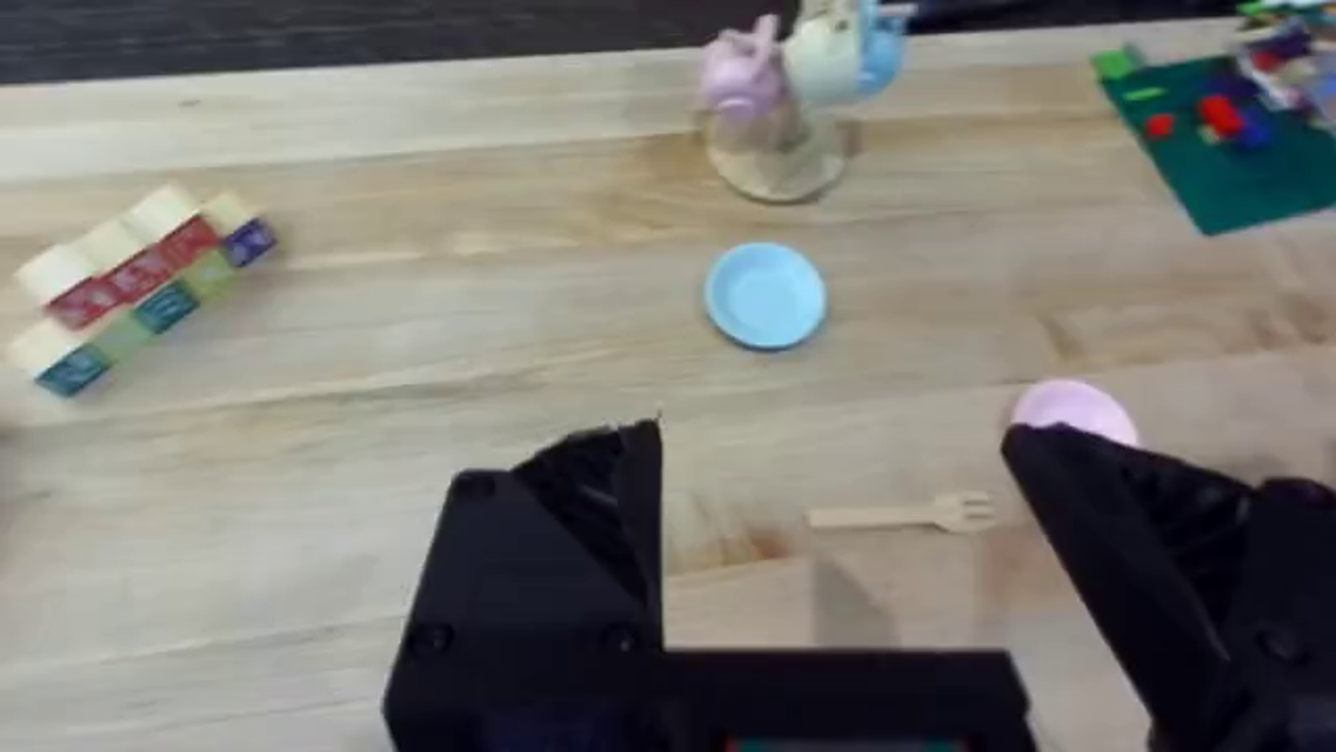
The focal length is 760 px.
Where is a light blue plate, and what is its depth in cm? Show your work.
Pixel: (762, 293)
Edges: (702, 296), (825, 296)
Apparent span = 825 - 702 = 123 px
Physical span ≈ 8.2 cm
Depth = focal length * physical span / apparent span = 760 * 8.2 / 123 = 50.7 cm
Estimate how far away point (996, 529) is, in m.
0.456
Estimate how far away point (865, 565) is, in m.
0.442
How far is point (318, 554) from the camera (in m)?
0.426
